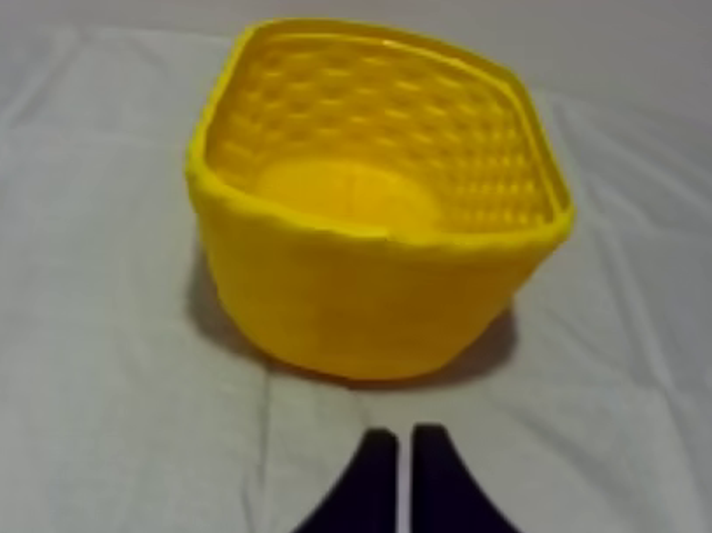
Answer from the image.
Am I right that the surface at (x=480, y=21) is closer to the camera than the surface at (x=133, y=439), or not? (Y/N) N
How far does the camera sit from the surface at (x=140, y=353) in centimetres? Approx. 33.4 cm
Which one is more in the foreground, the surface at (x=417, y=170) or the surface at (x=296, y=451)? The surface at (x=296, y=451)
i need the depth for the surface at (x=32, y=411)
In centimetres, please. Approx. 29.6 cm
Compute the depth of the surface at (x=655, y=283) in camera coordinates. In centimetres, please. Approx. 44.7 cm
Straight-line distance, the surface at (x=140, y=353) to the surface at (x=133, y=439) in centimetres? Approx. 5.2 cm
